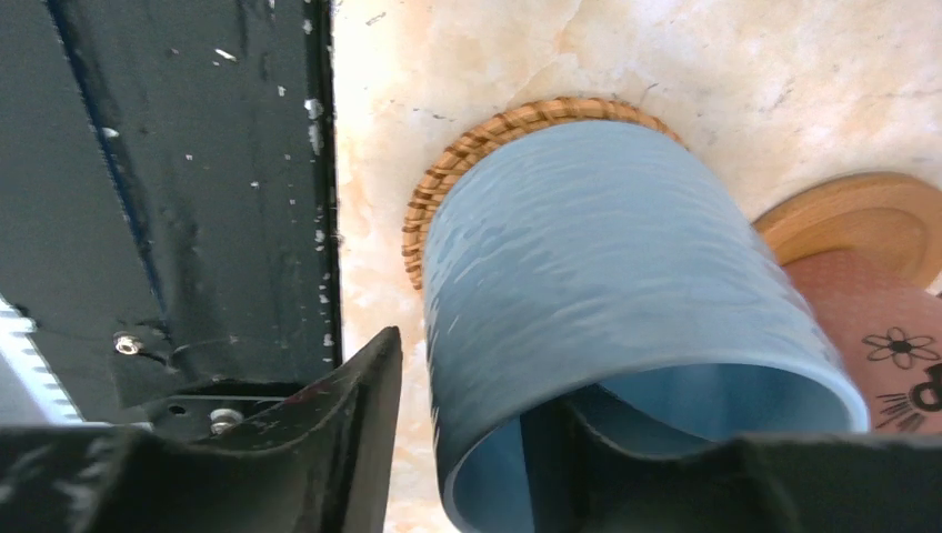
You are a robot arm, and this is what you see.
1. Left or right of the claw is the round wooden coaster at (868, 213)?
Right!
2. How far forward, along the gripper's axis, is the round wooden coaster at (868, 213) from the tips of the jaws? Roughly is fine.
Approx. 0.04 m.
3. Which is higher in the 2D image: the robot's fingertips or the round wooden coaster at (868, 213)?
The round wooden coaster at (868, 213).
